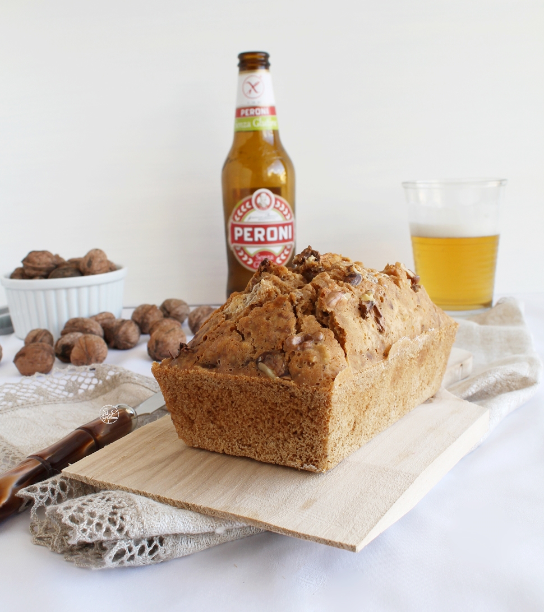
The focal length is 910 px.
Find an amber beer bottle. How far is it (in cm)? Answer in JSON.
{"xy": [257, 179], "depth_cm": 80.5}
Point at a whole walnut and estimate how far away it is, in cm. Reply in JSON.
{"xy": [83, 327], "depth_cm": 74.9}
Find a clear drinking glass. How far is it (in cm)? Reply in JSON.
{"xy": [456, 239], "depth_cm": 76.9}
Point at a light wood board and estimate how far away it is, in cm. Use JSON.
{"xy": [292, 490], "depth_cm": 48.7}
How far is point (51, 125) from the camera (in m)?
0.894
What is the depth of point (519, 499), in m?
0.504
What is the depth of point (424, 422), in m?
0.543
